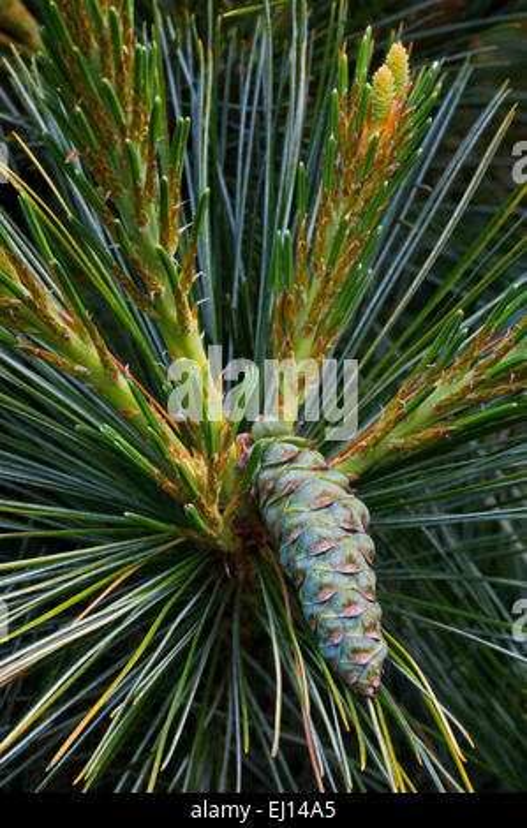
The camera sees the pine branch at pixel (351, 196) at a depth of 36.6 centimeters.
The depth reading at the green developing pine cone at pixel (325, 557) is 35.3 centimeters.
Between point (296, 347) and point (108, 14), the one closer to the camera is point (108, 14).
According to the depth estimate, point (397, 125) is 36.2 centimeters from the camera.
